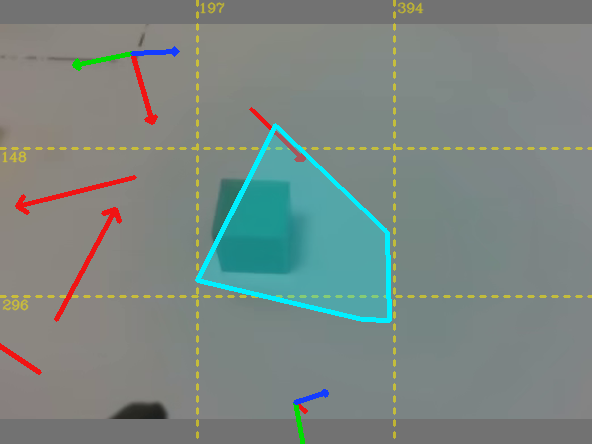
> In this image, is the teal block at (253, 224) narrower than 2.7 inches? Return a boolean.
true
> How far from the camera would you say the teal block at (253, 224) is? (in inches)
14.9
